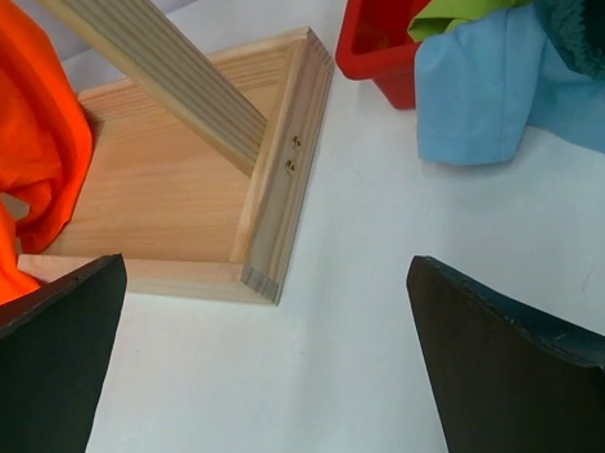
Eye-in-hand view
how far pixel 529,263 from pixel 21,281
In centimetres, please. Tell me briefly.
=> Around 46.0 cm, point to point.
How much farther into the scene does pixel 479,205 lie than pixel 527,410? In centimetres, please. Tell me briefly.
=> About 23.6 cm further away.
Which of pixel 21,281 and pixel 144,125 is at the greater distance from the camera? Answer in a sentence.
=> Pixel 144,125 is further.
Pixel 262,272 — depth? In centimetres, please. Tell me briefly.
=> Around 35.9 cm.
Check which of pixel 529,263 and pixel 14,424 is farther from the camera. Answer in a sentence.
=> My answer is pixel 529,263.
Estimate, in the real 3D scene, the distance from pixel 144,125 to pixel 527,410. In centimetres, please. Tell me briefly.
=> ~55.7 cm
